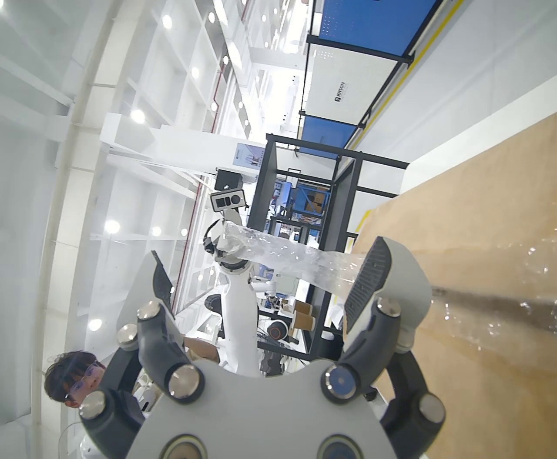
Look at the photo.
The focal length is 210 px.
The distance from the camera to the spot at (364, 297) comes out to 8 cm.
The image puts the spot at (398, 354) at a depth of 8 cm.
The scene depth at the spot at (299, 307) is 94 cm.
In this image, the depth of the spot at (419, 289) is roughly 8 cm.
